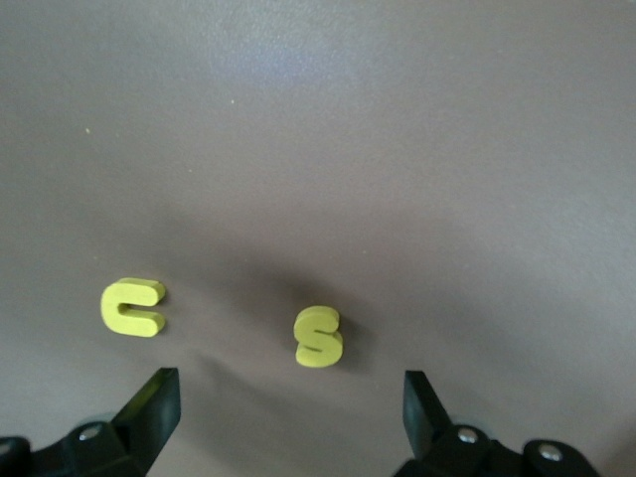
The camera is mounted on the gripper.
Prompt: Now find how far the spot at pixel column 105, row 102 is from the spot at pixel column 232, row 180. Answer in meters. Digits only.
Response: 0.057

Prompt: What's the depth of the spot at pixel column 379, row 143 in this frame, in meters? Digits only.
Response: 0.148

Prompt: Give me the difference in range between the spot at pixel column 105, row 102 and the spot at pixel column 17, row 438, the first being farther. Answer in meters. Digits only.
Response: 0.042

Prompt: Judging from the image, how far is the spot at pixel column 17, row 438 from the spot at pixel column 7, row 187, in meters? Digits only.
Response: 0.102

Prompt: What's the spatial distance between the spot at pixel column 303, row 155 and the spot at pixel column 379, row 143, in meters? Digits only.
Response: 0.030

